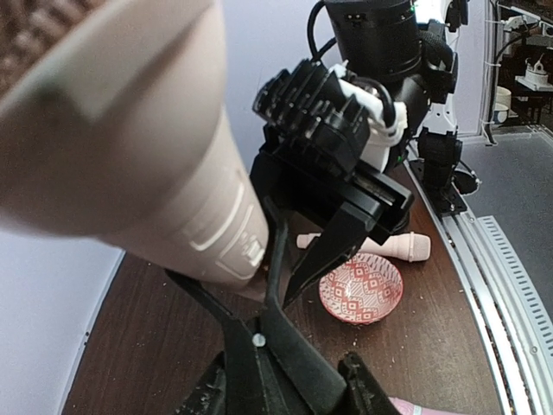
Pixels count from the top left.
(1) The spot at pixel (272, 323) — depth (mm)? Answer in a sentence.
Solution: Relative to the camera, the spot at pixel (272, 323) sits at a depth of 82 mm.
(2) Checking: how far is the spot at pixel (130, 326) from my camera right now (mm)? Answer in a sentence.
Solution: The spot at pixel (130, 326) has a depth from the camera of 478 mm.
(3) Which is more close to camera, the spot at pixel (397, 210) or the spot at pixel (307, 326)? Answer in a sentence.
Solution: Measured from the camera, the closer of the spot at pixel (397, 210) and the spot at pixel (307, 326) is the spot at pixel (397, 210).
